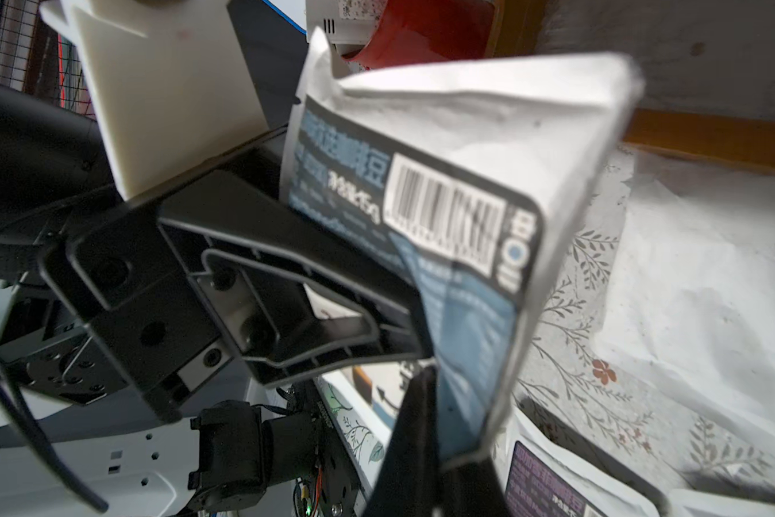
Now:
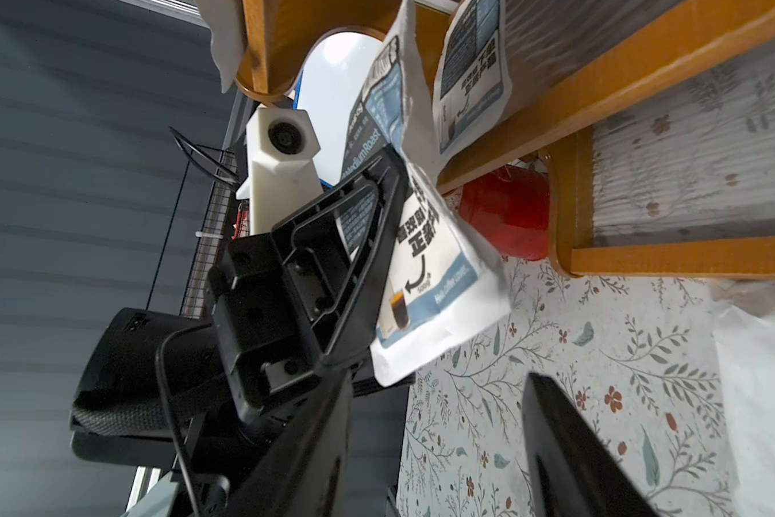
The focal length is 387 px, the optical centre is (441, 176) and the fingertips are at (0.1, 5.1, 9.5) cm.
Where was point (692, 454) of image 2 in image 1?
[564, 298]
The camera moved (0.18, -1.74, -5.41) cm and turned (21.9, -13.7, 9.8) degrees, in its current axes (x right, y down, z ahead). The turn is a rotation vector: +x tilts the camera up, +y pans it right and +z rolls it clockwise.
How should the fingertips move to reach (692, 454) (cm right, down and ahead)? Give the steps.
Same point in image 1: (564, 298)
Lens distortion: small
Corrected for the turn = (564, 298) rotated by (-21.9, 13.7, -9.8) degrees = (768, 484)
Parallax in x = 768 - 692 = 76 px
Pixels from centre = 768 - 441 = 327 px
Depth = (focal length * move right - pixels from centre * move ahead) / parallax = (387 * 0.18 - 327 * (-5.41)) / 76 = (69.66 - (-1769.07)) / 76 = 1838.73 / 76 = 24.2 cm
Right of the camera ≈ 15.8 cm
Down from the camera ≈ 16.2 cm
Offset = (right, down, depth) - fingertips = (15.8, 16.2, 24.2) - (0.1, 5.1, 9.5) = (15.7, 11.1, 14.7) cm
Would the fingertips close on that exact spot? no
